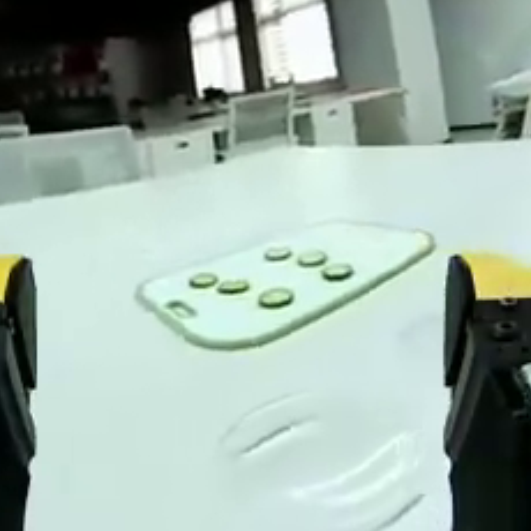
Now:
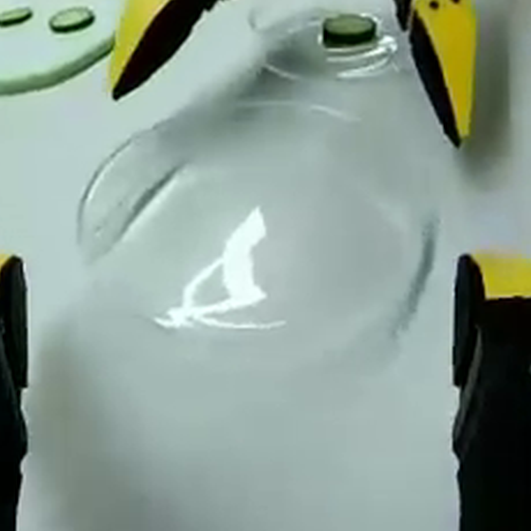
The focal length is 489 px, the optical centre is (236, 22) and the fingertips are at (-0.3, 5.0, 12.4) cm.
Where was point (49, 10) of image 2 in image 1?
[262, 286]
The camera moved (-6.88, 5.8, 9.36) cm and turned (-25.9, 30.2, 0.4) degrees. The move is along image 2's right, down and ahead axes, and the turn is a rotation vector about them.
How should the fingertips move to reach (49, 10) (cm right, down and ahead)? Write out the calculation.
Same point in image 1: (262, 286)
Lens distortion: too large to triangulate
Depth by eye: about 34.7 cm
Right of the camera: about -14.0 cm
Down from the camera: about -0.9 cm
Offset = (right, down, depth) - fingertips = (-14.0, -0.9, 34.7) - (-0.3, 5.0, 12.4) = (-13.7, -5.9, 22.3) cm
Between the fingers? no
